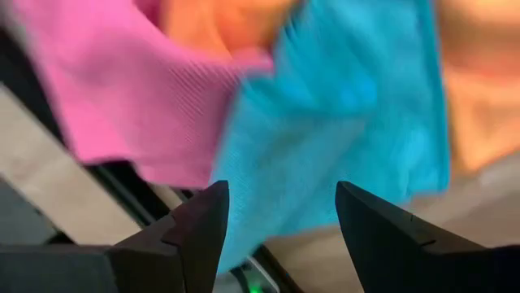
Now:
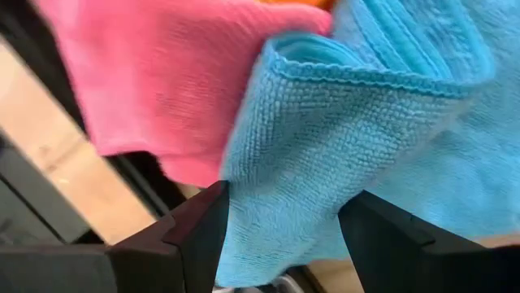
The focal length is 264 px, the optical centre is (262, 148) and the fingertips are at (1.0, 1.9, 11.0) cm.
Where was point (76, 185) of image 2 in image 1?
[46, 192]
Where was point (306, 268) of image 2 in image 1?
[264, 246]
